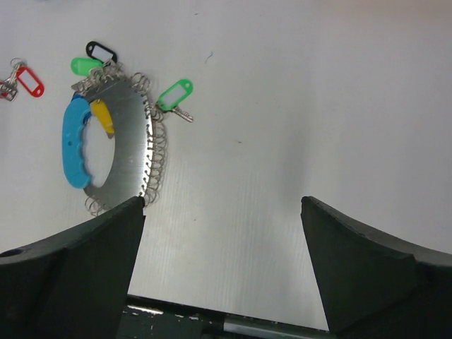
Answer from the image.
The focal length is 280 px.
Starting your eye at the red-tagged key at (27, 78) in the image and moving it to the green tag at (181, 90), does your gaze move left or right? -> Right
If a line-scan sensor read this frame column by column starting from the right edge, which would it capture first, the red-tagged key at (27, 78) or the green tag at (181, 90)? -> The green tag
